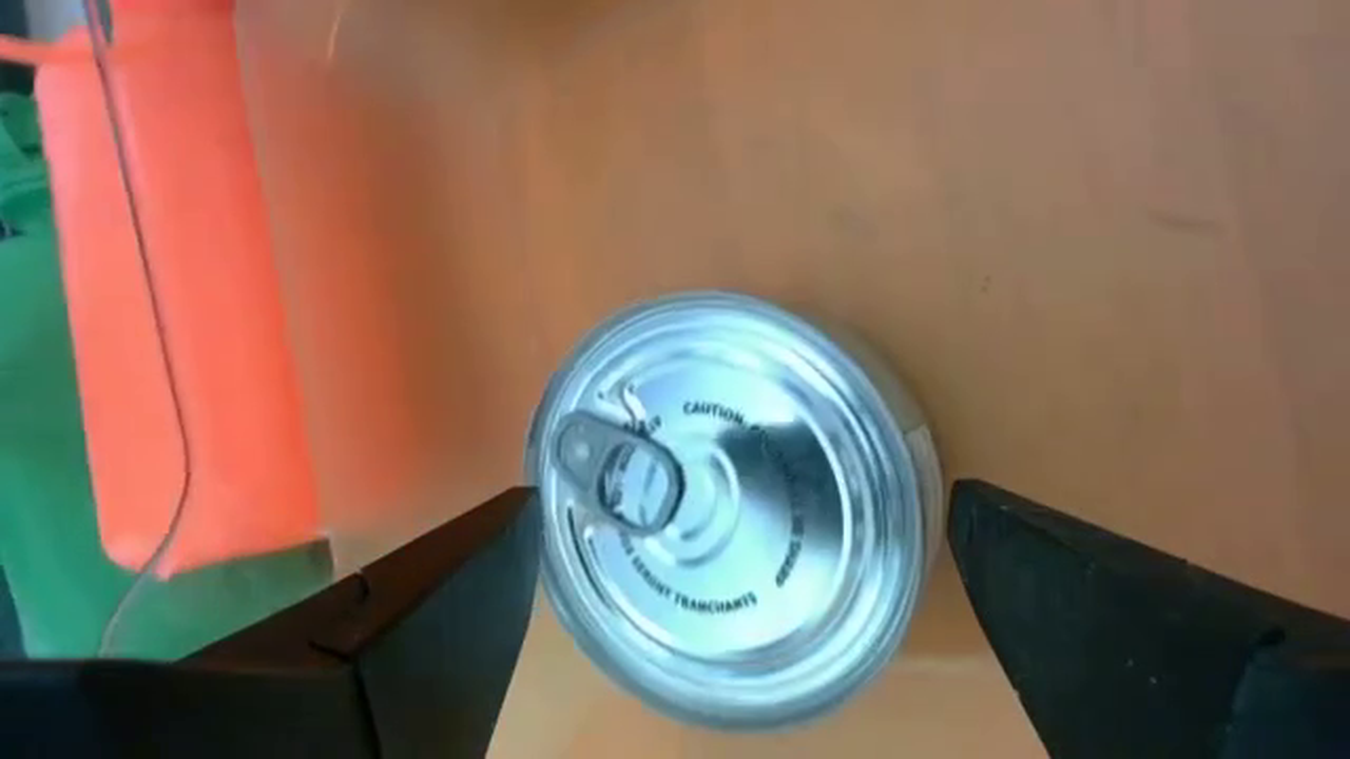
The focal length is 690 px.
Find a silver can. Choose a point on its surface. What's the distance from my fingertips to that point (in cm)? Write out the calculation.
Where the fingertips would meet: at (743, 506), depth: about 11.0 cm
Silver can: at (718, 454), depth: about 11.3 cm
Ahead = object depth - fingertip depth = 11.3 - 11.0 = 0.3 cm
Right of the fingertips: about -0.4 cm
Down from the fingertips: about -0.8 cm
Total distance = sqrt(ahead^2 + right^2 + down^2) = sqrt(0.3^2 + (-0.4)^2 + (-0.8)^2) = 0.9 cm
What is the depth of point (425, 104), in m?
0.205
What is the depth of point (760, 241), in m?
0.158
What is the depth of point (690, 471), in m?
0.115
